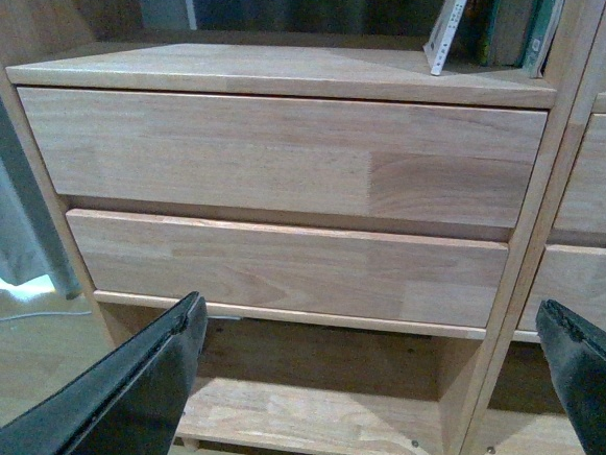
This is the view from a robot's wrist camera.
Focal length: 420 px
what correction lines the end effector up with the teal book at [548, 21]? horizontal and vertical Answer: Right: 19.6 centimetres / up: 4.0 centimetres.
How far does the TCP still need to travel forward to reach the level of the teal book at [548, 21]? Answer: 35.9 centimetres.
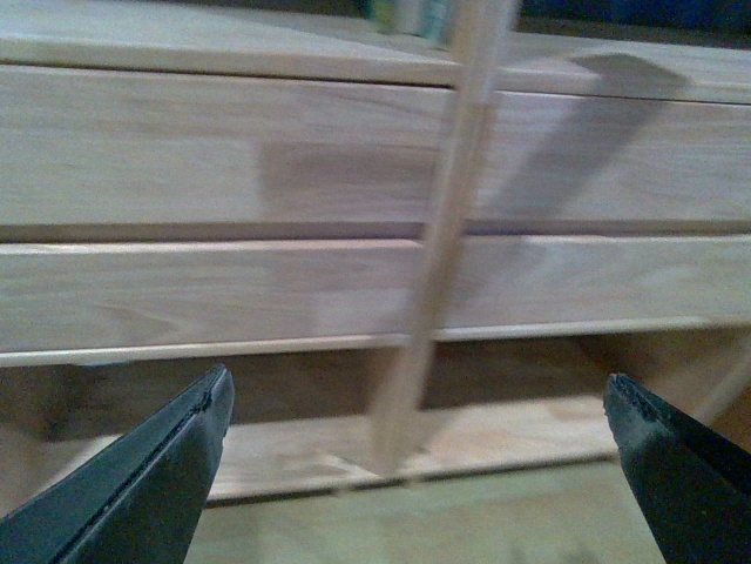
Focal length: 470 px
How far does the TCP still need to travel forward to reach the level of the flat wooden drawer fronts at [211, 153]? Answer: 31.0 centimetres.
